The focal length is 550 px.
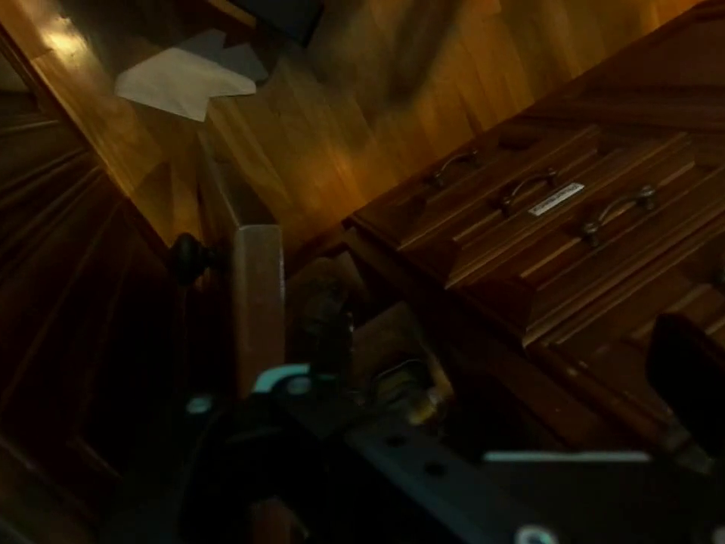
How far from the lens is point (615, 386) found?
1.280ft

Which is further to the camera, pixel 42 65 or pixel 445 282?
pixel 42 65

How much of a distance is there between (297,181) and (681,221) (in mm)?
761

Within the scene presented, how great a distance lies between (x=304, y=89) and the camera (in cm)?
106.6

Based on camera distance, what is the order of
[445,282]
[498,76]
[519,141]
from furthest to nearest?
[498,76]
[519,141]
[445,282]

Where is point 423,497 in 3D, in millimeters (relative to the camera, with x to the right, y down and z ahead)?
(9, 32, 79)

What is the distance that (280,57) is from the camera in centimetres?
103.8

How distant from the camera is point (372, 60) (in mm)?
1072

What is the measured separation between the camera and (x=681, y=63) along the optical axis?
0.867 meters

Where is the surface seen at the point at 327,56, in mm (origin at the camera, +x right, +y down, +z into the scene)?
(-65, -407, 1055)

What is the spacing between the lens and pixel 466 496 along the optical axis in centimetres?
7.6

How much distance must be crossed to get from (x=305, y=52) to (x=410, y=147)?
275 mm

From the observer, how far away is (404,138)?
1136 mm

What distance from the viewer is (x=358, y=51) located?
1063 millimetres

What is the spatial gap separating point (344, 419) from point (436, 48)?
1.103 meters

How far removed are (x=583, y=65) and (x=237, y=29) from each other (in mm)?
713

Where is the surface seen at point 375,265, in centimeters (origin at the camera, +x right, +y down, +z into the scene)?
(2.0, -1.0, 84.3)

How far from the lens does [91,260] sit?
0.566 meters

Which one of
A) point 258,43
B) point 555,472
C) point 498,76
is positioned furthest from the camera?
point 498,76

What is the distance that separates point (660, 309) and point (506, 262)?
0.197m

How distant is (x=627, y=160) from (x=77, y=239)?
0.630 metres

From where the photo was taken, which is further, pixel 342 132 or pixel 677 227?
pixel 342 132
